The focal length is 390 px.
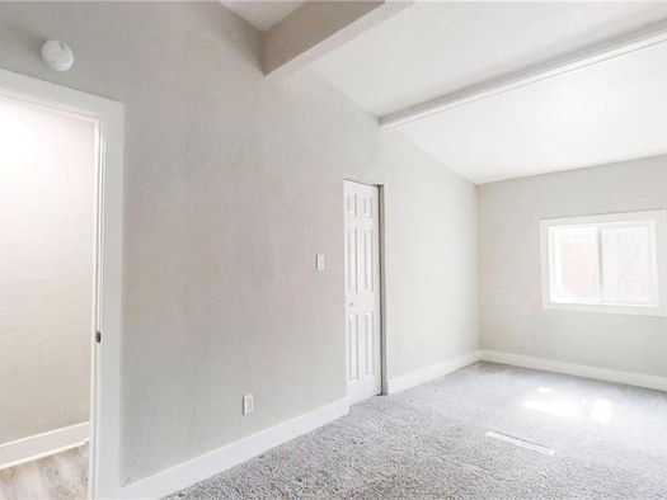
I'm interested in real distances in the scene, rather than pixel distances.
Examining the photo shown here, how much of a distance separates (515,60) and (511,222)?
2.54 meters

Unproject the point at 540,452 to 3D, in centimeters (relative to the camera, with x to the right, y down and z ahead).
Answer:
(138, 135, 264)

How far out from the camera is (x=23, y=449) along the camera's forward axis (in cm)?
254

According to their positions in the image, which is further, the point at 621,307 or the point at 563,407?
the point at 621,307

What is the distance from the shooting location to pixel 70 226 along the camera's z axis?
9.44 ft

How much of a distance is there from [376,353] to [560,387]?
192cm

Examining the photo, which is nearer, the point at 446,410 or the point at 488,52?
the point at 488,52

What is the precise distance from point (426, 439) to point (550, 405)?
1421 mm

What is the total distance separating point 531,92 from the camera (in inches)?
124

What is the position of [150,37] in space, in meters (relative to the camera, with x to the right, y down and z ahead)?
(-1.04, -1.21, 2.17)

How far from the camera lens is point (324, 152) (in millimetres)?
3225

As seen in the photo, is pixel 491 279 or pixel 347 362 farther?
pixel 491 279

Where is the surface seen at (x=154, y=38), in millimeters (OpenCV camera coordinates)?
(-1024, -1206, 2185)

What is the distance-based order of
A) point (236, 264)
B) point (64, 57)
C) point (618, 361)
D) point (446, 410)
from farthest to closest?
point (618, 361) > point (446, 410) > point (236, 264) > point (64, 57)

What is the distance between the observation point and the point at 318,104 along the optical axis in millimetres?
3181

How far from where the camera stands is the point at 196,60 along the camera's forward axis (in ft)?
7.80

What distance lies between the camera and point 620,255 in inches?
170

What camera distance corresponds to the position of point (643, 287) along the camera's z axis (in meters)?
4.17

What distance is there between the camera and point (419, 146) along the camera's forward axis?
433cm

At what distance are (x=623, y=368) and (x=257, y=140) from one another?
4332 millimetres

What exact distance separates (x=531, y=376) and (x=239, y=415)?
11.2ft

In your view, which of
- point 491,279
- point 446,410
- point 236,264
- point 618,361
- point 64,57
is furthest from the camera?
point 491,279

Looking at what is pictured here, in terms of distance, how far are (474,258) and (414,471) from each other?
11.1 ft
